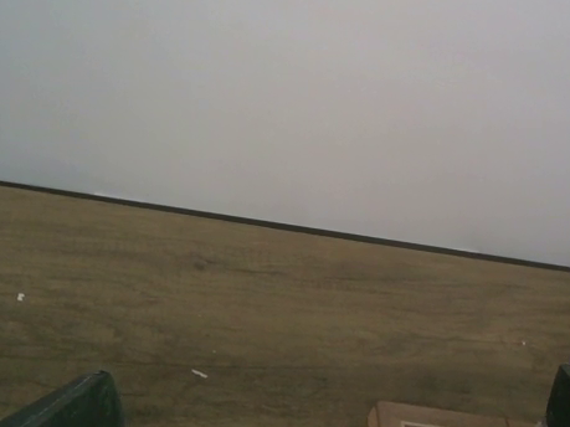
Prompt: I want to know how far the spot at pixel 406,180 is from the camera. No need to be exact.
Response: About 69 cm

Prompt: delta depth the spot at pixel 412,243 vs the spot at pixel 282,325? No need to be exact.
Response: About 23 cm

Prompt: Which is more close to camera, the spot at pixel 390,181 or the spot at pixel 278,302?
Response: The spot at pixel 278,302

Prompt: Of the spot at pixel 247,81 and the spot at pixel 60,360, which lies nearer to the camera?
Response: The spot at pixel 60,360

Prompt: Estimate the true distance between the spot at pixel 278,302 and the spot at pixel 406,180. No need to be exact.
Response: About 27 cm

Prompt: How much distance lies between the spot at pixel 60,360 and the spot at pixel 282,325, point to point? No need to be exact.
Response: About 22 cm

